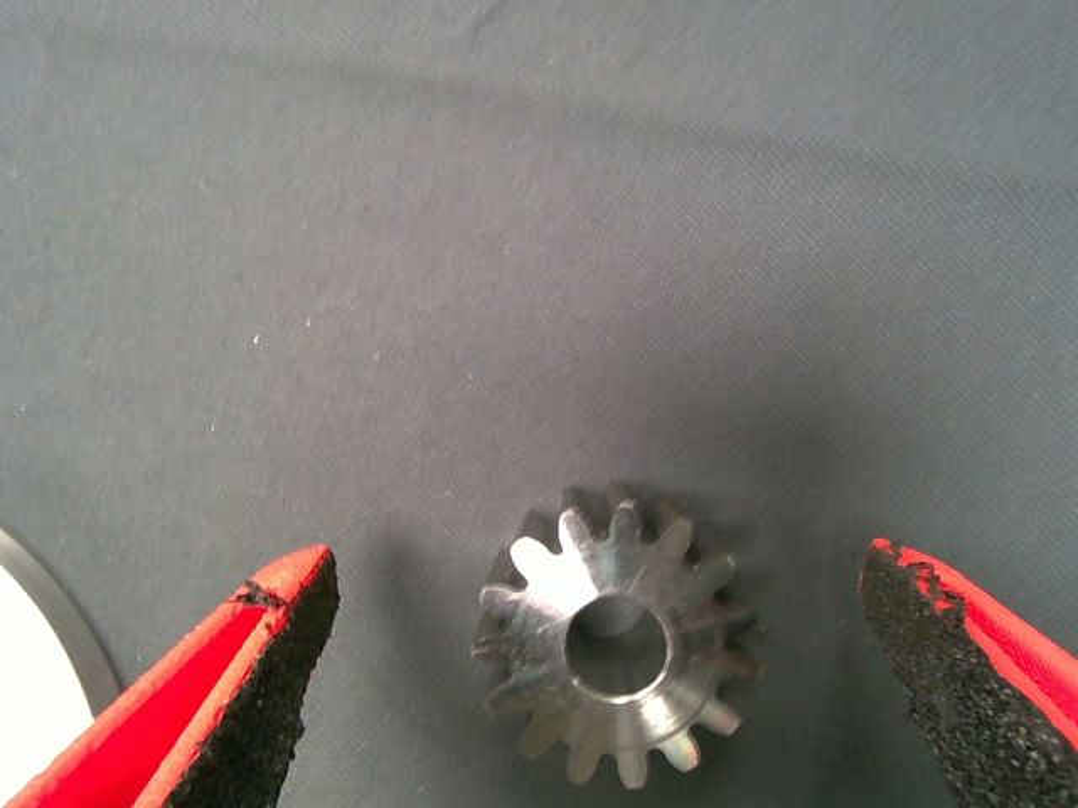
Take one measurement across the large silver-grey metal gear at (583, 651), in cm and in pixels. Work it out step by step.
Actual span ≈ 4.0 cm
Endpoints: (495, 674), (743, 612)
Span in the image = √((743 - 495)² + (674 - 612)²) = 256 px
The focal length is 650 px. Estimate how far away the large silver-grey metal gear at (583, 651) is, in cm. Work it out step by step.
Depth = focal length · actual span / span in the image = 650 · 4.0 / 256 = 10.2 cm
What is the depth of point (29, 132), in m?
0.121
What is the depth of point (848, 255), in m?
0.117
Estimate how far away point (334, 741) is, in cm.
12.2
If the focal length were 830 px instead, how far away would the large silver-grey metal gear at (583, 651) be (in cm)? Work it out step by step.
Depth = focal length · actual span / span in the image = 830 · 4.0 / 256 = 13.0 cm
